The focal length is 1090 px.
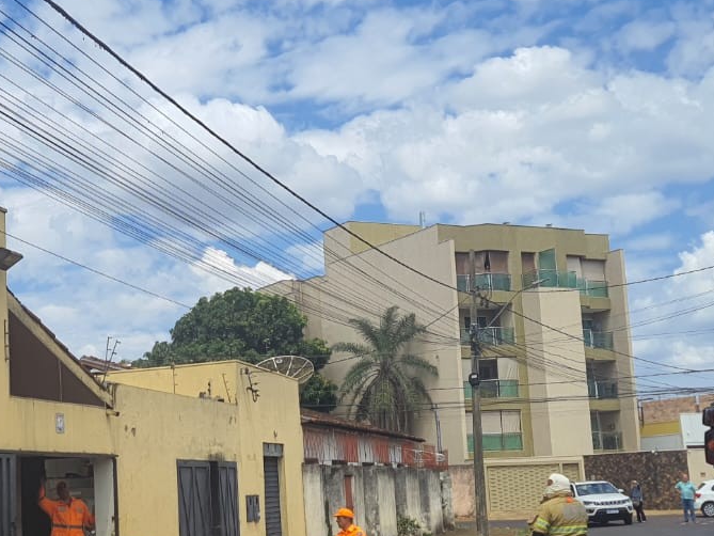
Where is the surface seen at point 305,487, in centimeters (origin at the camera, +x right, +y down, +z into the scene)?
(-103, 435, 2153)

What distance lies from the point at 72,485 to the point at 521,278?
39973 mm

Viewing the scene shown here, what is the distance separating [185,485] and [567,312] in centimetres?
3831

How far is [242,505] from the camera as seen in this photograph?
17.9m

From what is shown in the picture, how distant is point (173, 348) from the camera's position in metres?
50.4

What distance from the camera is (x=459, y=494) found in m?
39.9

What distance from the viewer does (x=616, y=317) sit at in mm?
55078

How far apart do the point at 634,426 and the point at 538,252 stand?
9.58 m

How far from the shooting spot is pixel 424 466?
3225cm

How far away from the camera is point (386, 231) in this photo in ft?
186

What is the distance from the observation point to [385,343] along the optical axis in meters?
45.4

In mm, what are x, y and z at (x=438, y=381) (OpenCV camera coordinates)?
(3416, 5022, 48813)

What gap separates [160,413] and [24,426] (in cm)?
385

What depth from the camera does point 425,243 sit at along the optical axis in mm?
50882

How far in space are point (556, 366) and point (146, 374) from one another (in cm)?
3363

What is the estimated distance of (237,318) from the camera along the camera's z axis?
49.2m

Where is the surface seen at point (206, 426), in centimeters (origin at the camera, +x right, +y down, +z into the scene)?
(-232, 245, 1663)

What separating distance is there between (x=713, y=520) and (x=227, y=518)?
80.0ft
